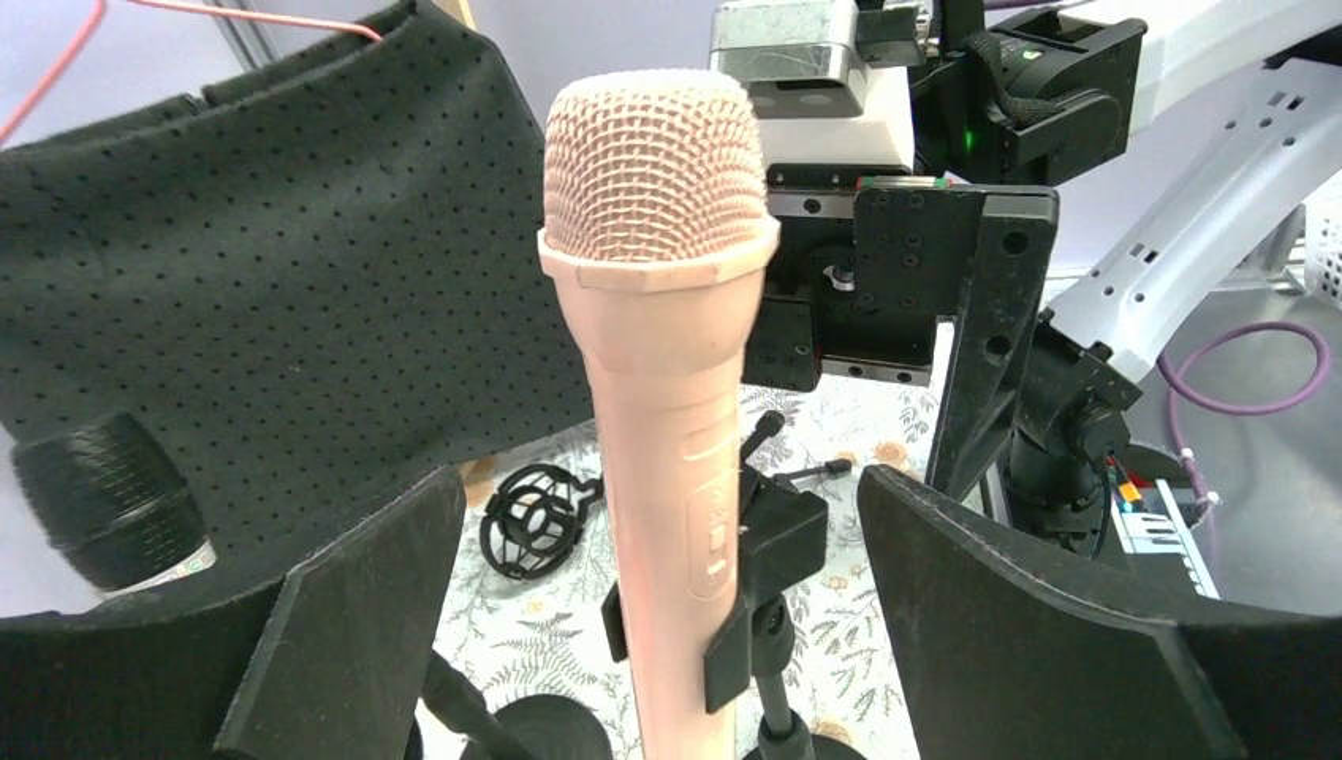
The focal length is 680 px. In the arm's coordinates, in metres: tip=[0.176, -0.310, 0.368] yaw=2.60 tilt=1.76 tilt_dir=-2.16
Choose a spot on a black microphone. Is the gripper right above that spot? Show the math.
Black microphone: at (109, 497)
Going straight down, the gripper lands at: (699, 579)
Error right in the picture ≈ -0.213 m
Error up in the picture ≈ 0.060 m
Picture right, in the arm's axes = (cos(yaw), sin(yaw)) = (cos(2.60), sin(2.60)) = (-0.857, 0.516)
Picture up, in the arm's axes = (-sin(yaw), cos(yaw)) = (-0.516, -0.857)
Move = error right × picture right + error up × picture up = -0.213 × (-0.857, 0.516) + 0.060 × (-0.516, -0.857) = (0.152, -0.161) m
Goal = tip + move = (0.176, -0.310) + (0.152, -0.161) = (0.328, -0.471) m
Length of the move = √(0.152² + (-0.161)²) = 0.221 m
Lined up (within 0.02 m)? 0.221 ≥ 0.02, so no
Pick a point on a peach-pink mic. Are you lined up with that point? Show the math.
Peach-pink mic: at (659, 236)
Going straight down, the gripper lands at: (699, 579)
Error right in the picture ≈ 0.011 m (measured in the arm's xy plane; from this camera angle, the point appears left of the landing spot)
Error up in the picture ≈ 0.008 m
Picture right, in the arm's axes = (cos(yaw), sin(yaw)) = (cos(2.60), sin(2.60)) = (-0.857, 0.516)
Picture up, in the arm's axes = (-sin(yaw), cos(yaw)) = (-0.516, -0.857)
Move = error right × picture right + error up × picture up = 0.011 × (-0.857, 0.516) + 0.008 × (-0.516, -0.857) = (-0.014, -0.001) m
Goal = tip + move = (0.176, -0.310) + (-0.014, -0.001) = (0.162, -0.311) m
Length of the move = √((-0.014)² + (-0.001)²) = 0.014 m
Lined up (within 0.02 m)? 0.014 < 0.02, so yes
